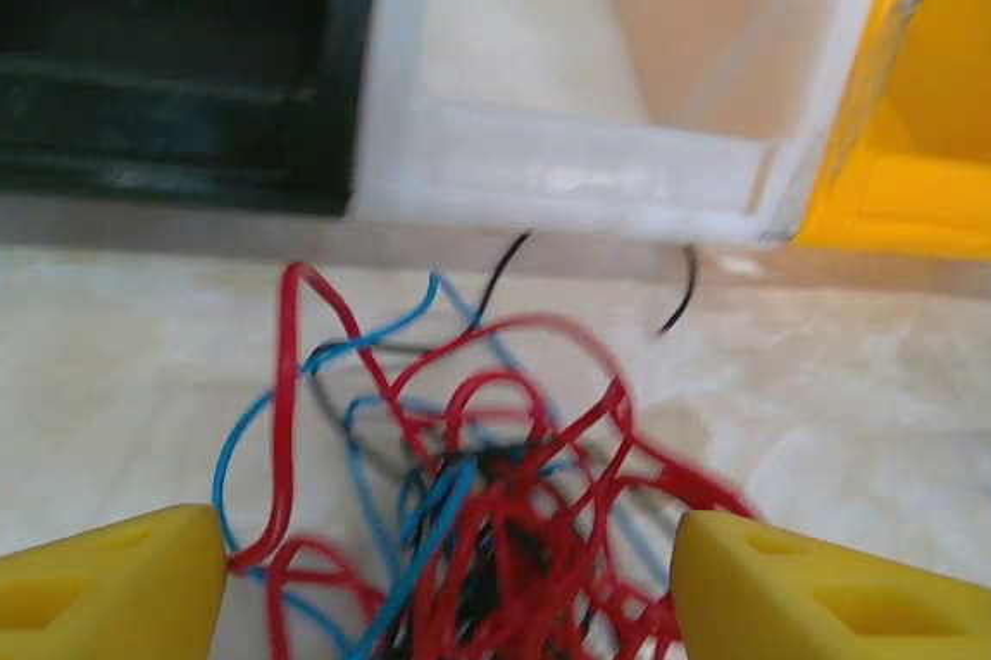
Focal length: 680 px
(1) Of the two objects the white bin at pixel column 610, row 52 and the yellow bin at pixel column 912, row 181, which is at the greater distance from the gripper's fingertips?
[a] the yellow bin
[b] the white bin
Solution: [b] the white bin
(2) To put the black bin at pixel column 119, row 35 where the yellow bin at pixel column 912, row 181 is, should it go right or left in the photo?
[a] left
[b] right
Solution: [b] right
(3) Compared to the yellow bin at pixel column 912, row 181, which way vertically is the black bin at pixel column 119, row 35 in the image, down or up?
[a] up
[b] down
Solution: [a] up
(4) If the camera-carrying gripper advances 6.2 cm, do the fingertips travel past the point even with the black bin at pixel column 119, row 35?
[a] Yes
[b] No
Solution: [b] No
